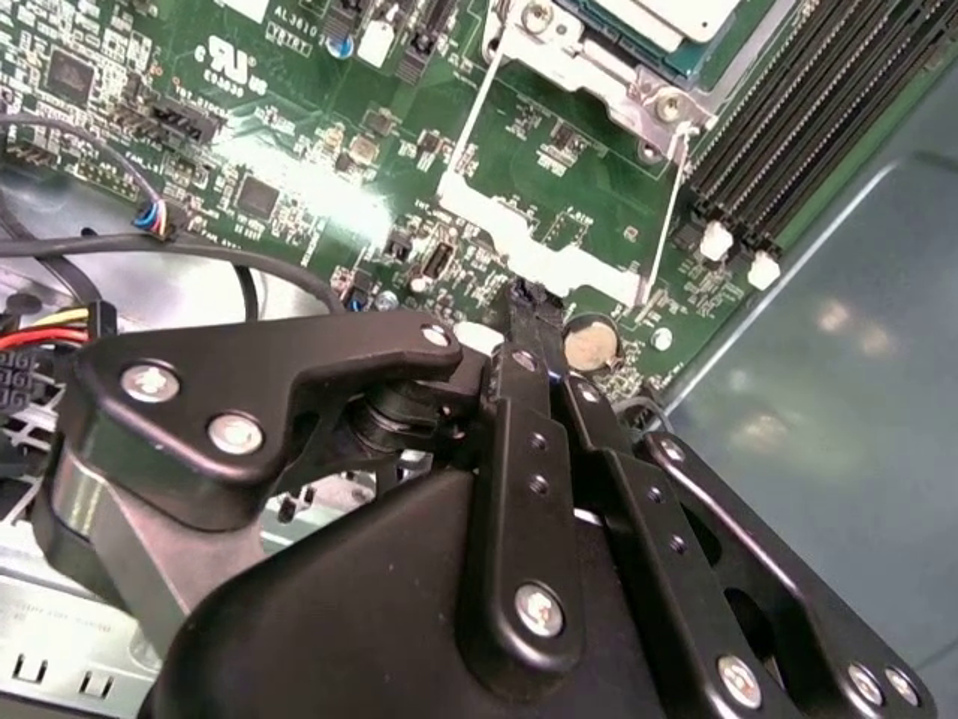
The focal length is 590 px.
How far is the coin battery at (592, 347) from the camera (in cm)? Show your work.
True size: about 2.3 cm
Endpoints: (588, 313), (595, 373)
Size in the image = sqrt((595 - 588)^2 + (373 - 313)^2) = 60 px
Depth = focal length * true size / size in the image = 590 * 2.3 / 60 = 22.6 cm
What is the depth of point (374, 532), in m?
0.07
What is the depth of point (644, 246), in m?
0.20
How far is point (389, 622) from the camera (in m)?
0.06
